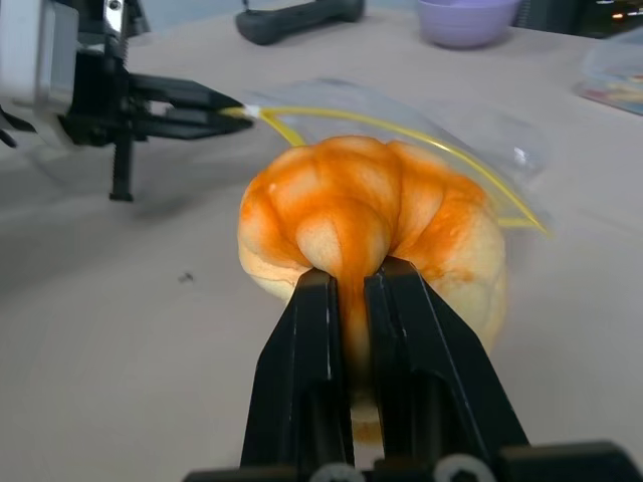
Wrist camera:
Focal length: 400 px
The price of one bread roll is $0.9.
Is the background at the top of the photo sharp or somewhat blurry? Somewhat blurry
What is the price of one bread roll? $0.9
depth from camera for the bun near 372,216 0.087 m
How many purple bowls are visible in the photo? One
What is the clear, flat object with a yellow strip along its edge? A plastic zip bag
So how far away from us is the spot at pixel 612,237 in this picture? 0.229 m
